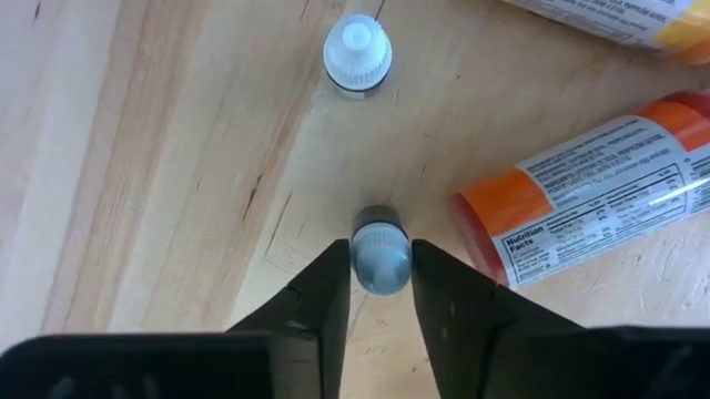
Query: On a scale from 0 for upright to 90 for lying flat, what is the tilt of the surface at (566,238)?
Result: Approx. 86 deg
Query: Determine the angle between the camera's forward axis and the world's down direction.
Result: Approx. 10 deg
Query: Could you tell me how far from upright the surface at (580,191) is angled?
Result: Approx. 67 deg
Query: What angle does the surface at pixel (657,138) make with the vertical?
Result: Approx. 46 deg
